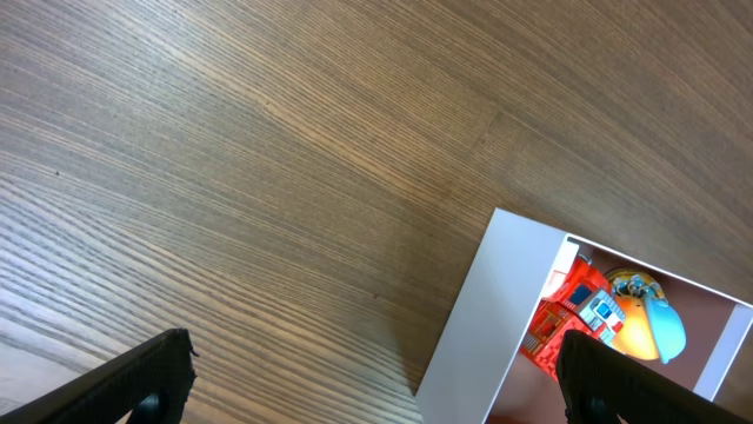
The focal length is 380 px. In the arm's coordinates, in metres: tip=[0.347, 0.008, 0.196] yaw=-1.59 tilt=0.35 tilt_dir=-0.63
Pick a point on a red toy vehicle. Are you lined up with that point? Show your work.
Red toy vehicle: pixel (581, 307)
Spot straight below the gripper: (321, 211)
Offset right in the image ≈ 0.186 m
Offset up in the image ≈ -0.067 m
Image right, in the arm's axes = (cos(yaw), sin(yaw)) = (cos(-1.59), sin(-1.59)) = (-0.019, -1.000)
Image up, in the arm's axes = (-sin(yaw), cos(yaw)) = (1.000, -0.019)
Move = offset right * image right + offset up * image up = 0.186 * (-0.019, -1.000) + (-0.067) * (1.000, -0.019) = (-0.071, -0.185) m
Goal = tip + move = (0.347, 0.008) + (-0.071, -0.185) = (0.276, -0.177) m
Length of the move = sqrt((-0.071)^2 + (-0.185)^2) = 0.198 m
Lined up (within 0.02 m)? 0.198 >= 0.02, so no
